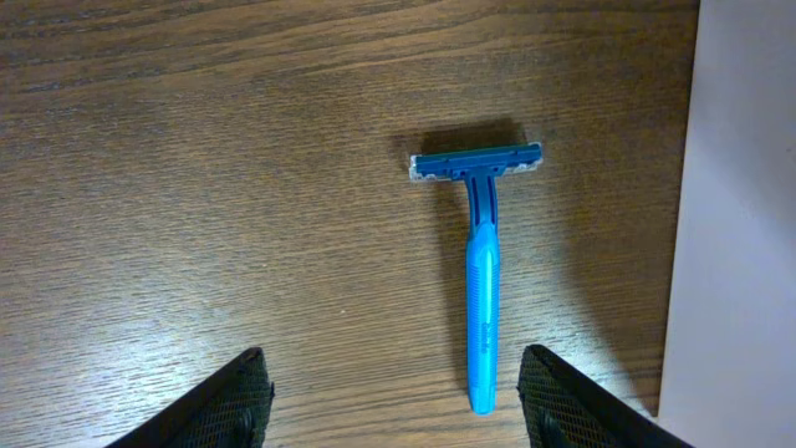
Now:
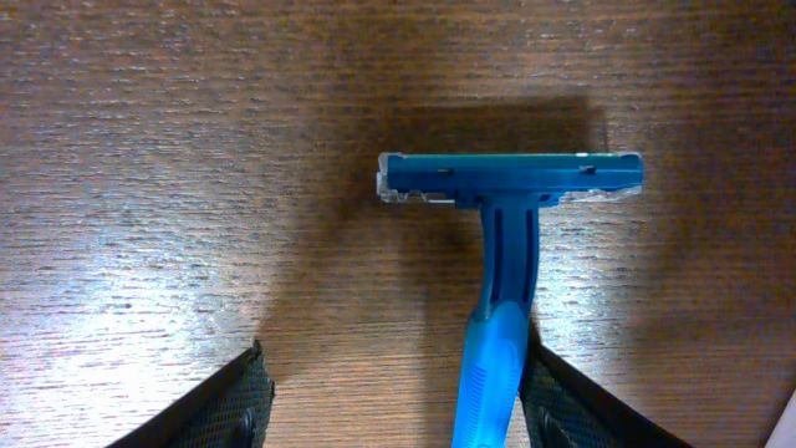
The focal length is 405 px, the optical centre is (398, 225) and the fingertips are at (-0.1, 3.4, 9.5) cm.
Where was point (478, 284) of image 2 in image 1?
[469, 228]
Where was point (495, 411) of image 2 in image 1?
[489, 293]
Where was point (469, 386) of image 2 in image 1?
[471, 282]
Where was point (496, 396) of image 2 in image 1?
[487, 283]
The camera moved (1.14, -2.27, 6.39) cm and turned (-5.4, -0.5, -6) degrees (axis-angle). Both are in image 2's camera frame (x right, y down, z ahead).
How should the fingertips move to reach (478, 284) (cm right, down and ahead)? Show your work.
Same point in image 1: (469, 228)
Lens distortion: small
With the camera's turn undone = (469, 228) rotated by (5.4, 0.5, 6) degrees = (474, 197)
Parallax in y = 197 − 284 = -87 px
Pixels from centre = 197 − 225 = -28 px
Depth = (focal length × move down − pixels from centre × move ahead) / parallax = (405 × (-2.27) − (-28) × 6.39) / (-87) = (-919.35 − (-178.92)) / (-87) = -740.43 / (-87) = 8.5 cm
Right of the camera = (x − centre x) × depth / focal length = (478 − 398) × 8.5 / 405 = 1.7 cm
Down from the camera = (y − centre y) × depth / focal length = (284 − 225) × 8.5 / 405 = 1.2 cm
Offset = (right, down, depth) − fingertips = (1.7, 1.2, 8.5) − (-0.1, 3.4, 9.5) = (1.8, -2.2, -1.0) cm
Between the fingers? no
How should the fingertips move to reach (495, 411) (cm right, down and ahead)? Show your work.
Same point in image 1: (489, 293)
Lens distortion: small
With the camera's turn undone = (489, 293) rotated by (5.4, 0.5, 6) degrees = (486, 264)
Parallax in y = 264 − 411 = -147 px
Pixels from centre = 264 − 225 = 39 px
Depth = (focal length × move down − pixels from centre × move ahead) / parallax = (405 × (-2.27) − 39 × 6.39) / (-147) = (-919.35 − 249.21) / (-147) = -1168.56 / (-147) = 7.9 cm
Right of the camera = (x − centre x) × depth / focal length = (495 − 398) × 7.9 / 405 = 1.9 cm
Down from the camera = (y − centre y) × depth / focal length = (411 − 225) × 7.9 / 405 = 3.6 cm
Offset = (right, down, depth) − fingertips = (1.9, 3.6, 7.9) − (-0.1, 3.4, 9.5) = (2.0, 0.2, -1.6) cm
Between the fingers? maybe
